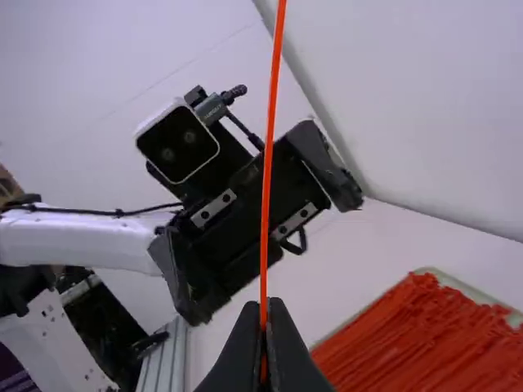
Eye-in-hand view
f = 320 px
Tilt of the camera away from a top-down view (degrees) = 77 deg
